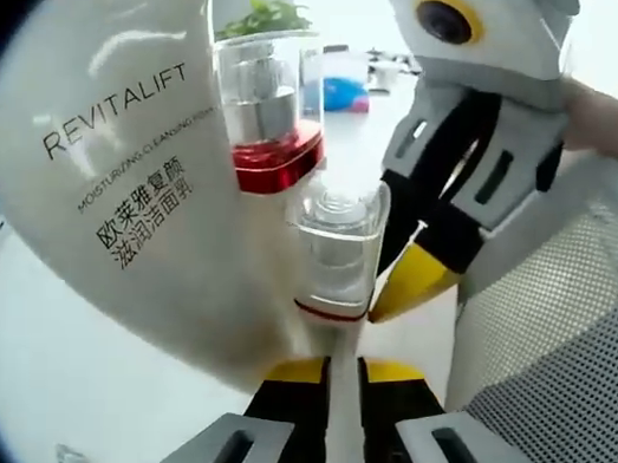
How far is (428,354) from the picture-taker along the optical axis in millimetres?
140

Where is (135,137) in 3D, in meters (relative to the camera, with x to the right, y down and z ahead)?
(-0.030, -0.017, 0.034)

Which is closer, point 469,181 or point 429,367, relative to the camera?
point 469,181

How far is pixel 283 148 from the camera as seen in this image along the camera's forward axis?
0.075 m

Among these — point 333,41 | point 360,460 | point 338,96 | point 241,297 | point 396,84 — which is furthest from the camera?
point 333,41

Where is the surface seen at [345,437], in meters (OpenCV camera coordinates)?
(0.018, 0.119, 0.108)

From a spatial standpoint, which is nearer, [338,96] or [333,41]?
[338,96]

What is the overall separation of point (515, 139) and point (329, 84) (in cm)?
49.0

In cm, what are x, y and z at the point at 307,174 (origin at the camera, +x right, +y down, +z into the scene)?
(-0.1, -1.9, 8.3)

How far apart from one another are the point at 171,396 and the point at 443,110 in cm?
24.0

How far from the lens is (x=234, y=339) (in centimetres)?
7.4

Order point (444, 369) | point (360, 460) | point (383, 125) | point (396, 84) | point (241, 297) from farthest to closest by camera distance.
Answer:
point (396, 84)
point (383, 125)
point (444, 369)
point (360, 460)
point (241, 297)

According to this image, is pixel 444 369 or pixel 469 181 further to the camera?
pixel 444 369

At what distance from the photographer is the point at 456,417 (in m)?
0.046

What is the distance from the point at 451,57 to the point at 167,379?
0.816 feet

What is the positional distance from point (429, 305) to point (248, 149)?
0.166 m

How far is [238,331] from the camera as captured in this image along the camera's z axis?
2.93 inches

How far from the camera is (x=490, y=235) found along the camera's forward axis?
76 millimetres

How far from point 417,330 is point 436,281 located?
0.086 metres

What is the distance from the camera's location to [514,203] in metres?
0.069

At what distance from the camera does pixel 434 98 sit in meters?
0.104

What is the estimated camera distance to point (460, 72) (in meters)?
0.079

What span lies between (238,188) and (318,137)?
35 millimetres
